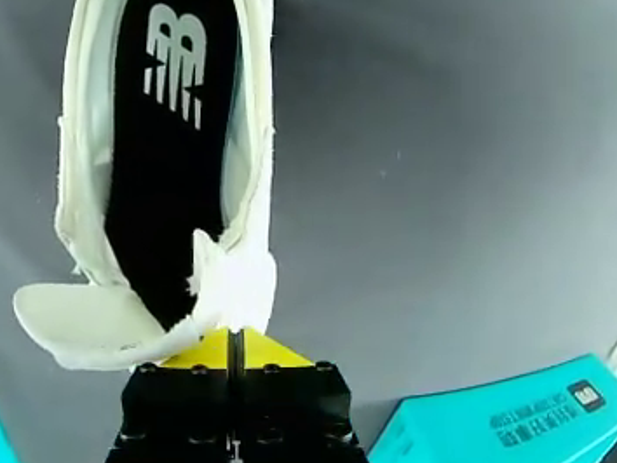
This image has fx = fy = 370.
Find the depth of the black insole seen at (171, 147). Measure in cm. about 16.6cm
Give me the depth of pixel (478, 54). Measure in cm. about 21.8cm
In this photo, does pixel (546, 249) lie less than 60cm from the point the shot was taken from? yes
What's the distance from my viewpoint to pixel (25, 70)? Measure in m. about 0.160m
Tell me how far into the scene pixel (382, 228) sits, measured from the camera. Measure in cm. about 24.8cm
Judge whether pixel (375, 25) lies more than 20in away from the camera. no
